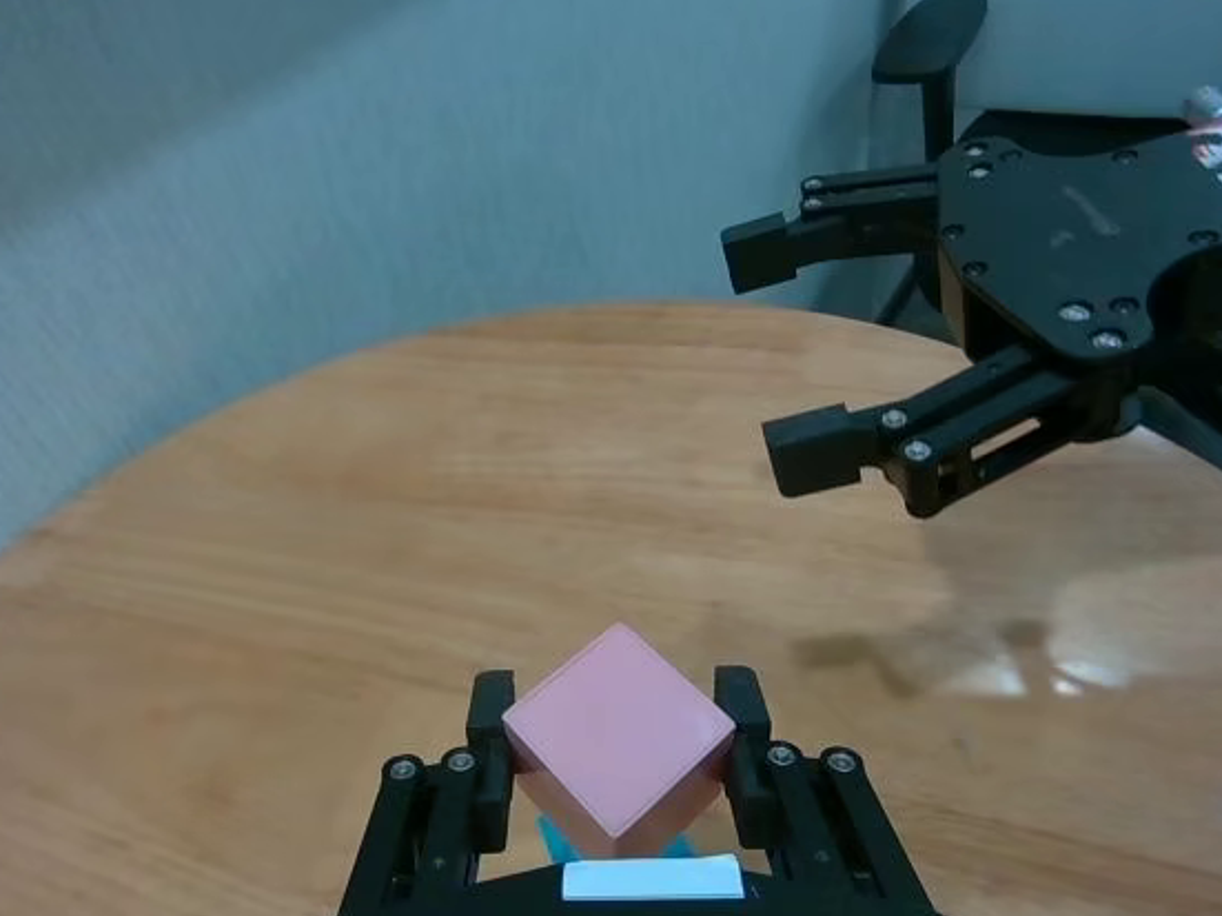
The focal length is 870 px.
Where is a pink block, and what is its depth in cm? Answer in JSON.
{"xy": [617, 733], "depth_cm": 14.9}
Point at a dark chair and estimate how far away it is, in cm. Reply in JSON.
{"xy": [941, 36], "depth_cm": 98.1}
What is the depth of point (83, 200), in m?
0.40
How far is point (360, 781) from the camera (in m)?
0.29
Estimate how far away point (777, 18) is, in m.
0.91
